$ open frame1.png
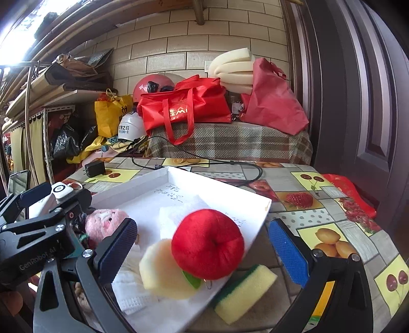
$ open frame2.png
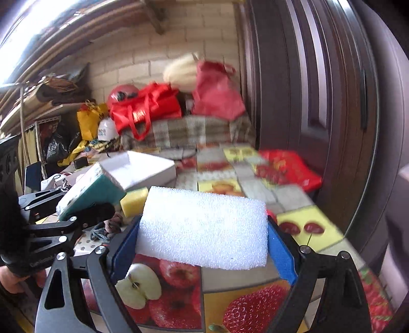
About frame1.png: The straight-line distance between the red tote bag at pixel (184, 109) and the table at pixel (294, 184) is 47.4 centimetres.
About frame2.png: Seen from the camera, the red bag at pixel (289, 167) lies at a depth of 64.1 centimetres.
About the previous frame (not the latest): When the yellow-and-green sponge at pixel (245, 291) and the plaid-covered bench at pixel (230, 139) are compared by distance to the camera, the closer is the yellow-and-green sponge.
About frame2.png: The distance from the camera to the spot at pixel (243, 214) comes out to 10.3 centimetres.
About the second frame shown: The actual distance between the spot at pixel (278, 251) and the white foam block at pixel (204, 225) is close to 5.0 centimetres.
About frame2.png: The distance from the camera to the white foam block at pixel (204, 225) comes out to 9.9 centimetres.
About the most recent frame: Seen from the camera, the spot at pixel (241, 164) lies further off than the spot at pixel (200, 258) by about 38.5 centimetres.
